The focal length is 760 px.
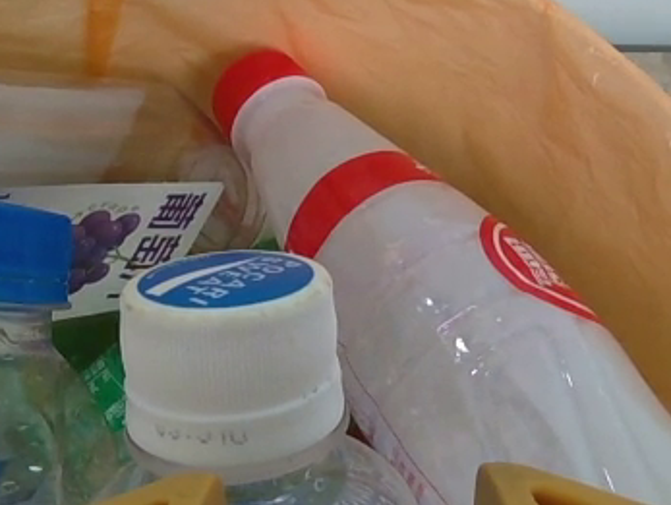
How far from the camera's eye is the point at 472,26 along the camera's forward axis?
18.9 cm

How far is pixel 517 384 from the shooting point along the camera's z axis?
139 millimetres

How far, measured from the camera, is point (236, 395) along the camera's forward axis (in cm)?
9.7

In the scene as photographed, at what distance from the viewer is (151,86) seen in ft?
0.705

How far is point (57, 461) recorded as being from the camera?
0.135 metres

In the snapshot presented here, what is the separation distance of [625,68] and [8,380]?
0.150 metres

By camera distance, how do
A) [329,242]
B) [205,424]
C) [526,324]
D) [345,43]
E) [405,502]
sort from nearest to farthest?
1. [205,424]
2. [405,502]
3. [526,324]
4. [329,242]
5. [345,43]

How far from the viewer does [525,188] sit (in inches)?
8.87

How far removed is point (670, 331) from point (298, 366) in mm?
142

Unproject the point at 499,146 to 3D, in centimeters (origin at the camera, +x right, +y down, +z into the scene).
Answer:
(4.8, -3.1, 22.0)

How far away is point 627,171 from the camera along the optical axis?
193 millimetres

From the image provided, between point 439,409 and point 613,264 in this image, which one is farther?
point 613,264

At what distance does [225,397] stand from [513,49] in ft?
0.430

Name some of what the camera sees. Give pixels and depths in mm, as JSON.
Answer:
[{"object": "white-capped bottle", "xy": [234, 356], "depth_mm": 96}, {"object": "purple grape label", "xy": [124, 231], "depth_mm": 201}, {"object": "red-capped bottle", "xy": [463, 327], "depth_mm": 147}]

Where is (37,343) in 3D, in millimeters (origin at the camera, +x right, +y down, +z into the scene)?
(-56, 17, 143)

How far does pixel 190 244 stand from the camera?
218 mm

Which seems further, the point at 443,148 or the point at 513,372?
the point at 443,148
